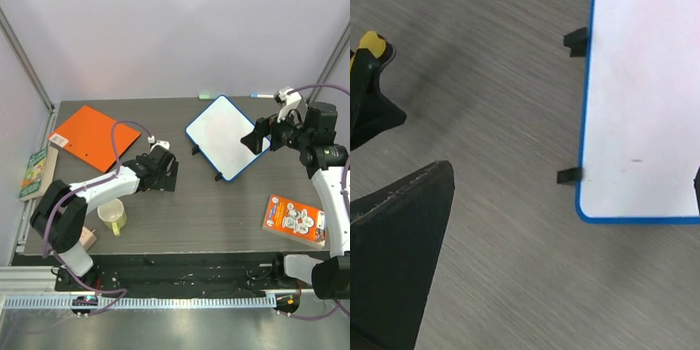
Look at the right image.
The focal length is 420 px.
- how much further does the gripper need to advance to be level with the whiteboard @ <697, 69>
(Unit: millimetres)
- 178 millimetres
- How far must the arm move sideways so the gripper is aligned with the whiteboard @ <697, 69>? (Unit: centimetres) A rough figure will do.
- 10 centimetres to the right
